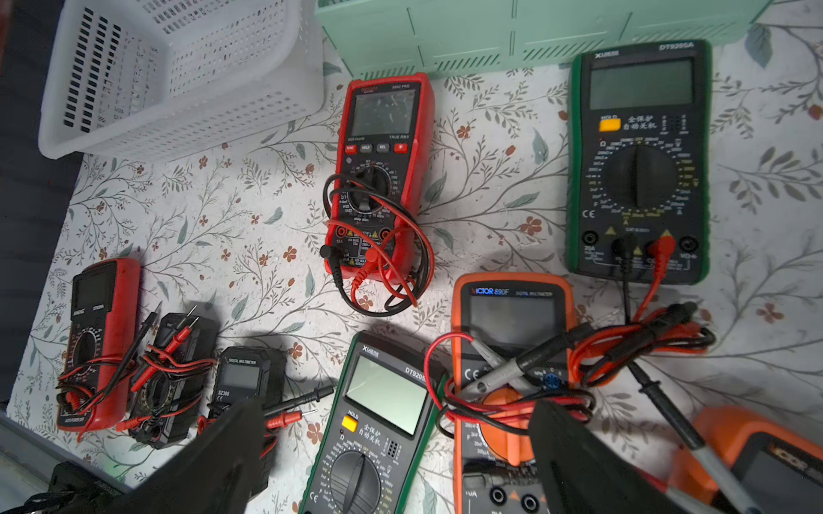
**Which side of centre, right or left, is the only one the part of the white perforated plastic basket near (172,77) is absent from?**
right

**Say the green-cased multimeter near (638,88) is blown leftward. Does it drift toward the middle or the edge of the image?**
the middle

